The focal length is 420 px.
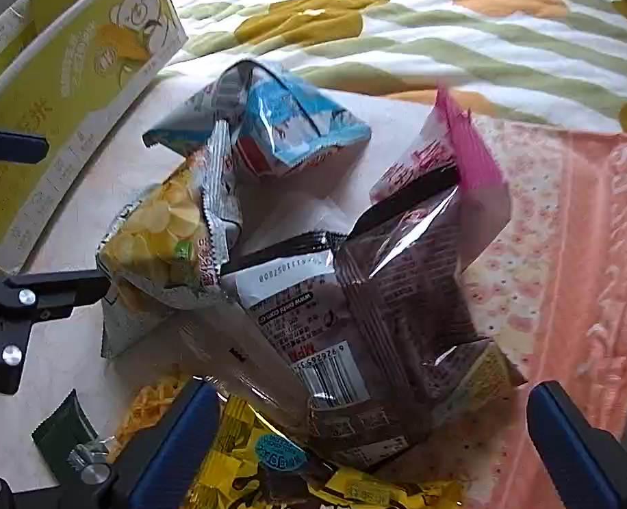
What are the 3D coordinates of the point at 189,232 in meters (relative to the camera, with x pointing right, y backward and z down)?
(-0.061, -0.202, -0.011)

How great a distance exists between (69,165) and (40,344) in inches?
5.80

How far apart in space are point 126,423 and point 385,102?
0.294 meters

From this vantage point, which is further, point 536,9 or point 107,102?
point 536,9

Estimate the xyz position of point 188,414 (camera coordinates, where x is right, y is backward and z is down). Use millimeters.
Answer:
(-33, -98, 40)

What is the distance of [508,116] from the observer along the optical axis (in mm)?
516

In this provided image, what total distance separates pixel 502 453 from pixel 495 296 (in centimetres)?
8.9

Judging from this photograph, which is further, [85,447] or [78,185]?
[78,185]

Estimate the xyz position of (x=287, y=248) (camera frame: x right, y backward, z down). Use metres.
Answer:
(-0.011, -0.180, -0.003)

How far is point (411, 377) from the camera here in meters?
0.148

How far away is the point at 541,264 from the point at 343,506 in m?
0.179

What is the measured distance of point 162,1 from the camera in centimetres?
33.5

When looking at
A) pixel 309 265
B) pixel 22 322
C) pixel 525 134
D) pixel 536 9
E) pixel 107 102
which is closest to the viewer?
pixel 22 322

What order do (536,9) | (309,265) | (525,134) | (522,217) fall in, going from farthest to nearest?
1. (536,9)
2. (525,134)
3. (522,217)
4. (309,265)

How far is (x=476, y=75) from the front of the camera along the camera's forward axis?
569mm

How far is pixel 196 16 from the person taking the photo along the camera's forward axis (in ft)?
2.700

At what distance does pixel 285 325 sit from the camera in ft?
0.518

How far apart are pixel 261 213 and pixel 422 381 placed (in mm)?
138

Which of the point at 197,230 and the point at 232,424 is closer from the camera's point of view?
the point at 232,424

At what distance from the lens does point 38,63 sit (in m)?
0.240

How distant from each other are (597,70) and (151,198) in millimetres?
715

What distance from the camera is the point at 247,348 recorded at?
0.729 ft

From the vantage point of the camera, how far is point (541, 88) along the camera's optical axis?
0.540m
